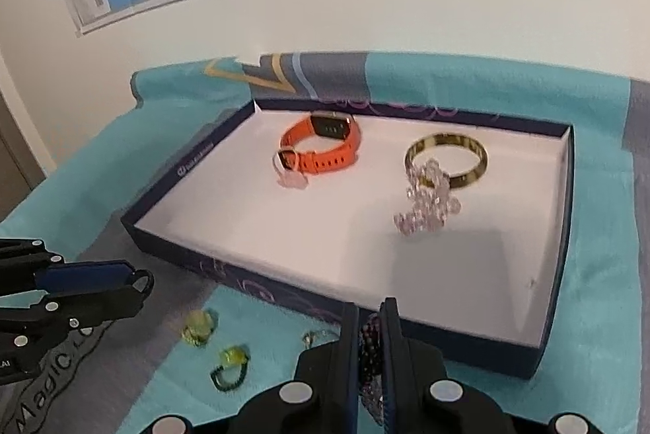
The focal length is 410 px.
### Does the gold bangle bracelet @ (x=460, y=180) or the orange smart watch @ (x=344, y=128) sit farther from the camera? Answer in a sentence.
Depth comparison of the gold bangle bracelet @ (x=460, y=180) and the orange smart watch @ (x=344, y=128): the farther is the orange smart watch.

